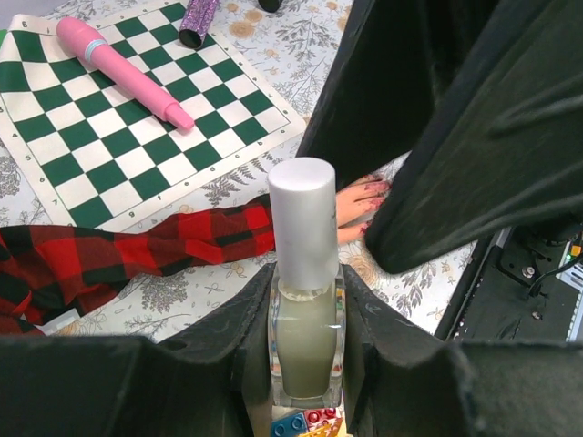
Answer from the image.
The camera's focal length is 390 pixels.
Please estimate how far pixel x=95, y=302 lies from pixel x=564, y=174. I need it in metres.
0.434 m
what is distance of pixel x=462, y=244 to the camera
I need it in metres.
0.085 m
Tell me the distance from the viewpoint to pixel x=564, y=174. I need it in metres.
0.088 m
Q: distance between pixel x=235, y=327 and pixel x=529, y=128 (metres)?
0.076 m
